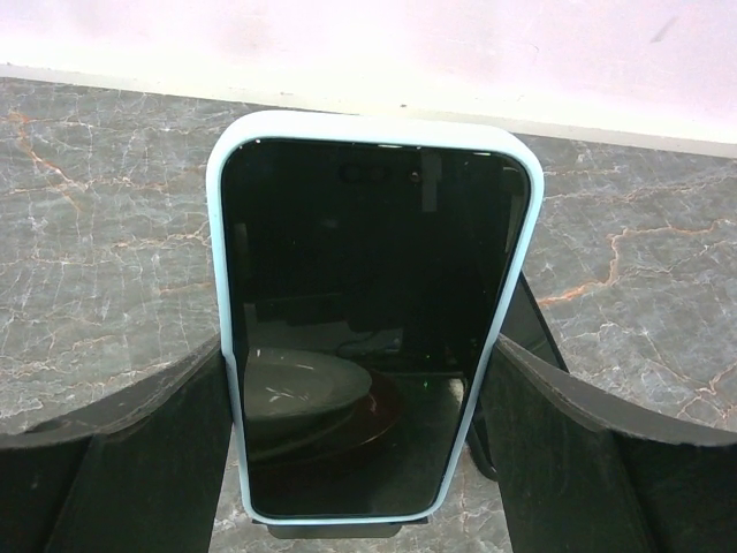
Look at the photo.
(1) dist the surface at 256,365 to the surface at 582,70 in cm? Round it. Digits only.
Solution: 39
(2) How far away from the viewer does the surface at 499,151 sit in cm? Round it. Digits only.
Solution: 9
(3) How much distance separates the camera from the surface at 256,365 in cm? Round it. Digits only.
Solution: 12
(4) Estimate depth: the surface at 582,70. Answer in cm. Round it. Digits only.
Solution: 38
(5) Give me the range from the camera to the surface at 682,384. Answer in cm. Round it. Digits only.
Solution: 30
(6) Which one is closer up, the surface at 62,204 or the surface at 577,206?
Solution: surface at 62,204
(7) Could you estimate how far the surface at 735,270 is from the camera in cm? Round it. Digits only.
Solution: 35
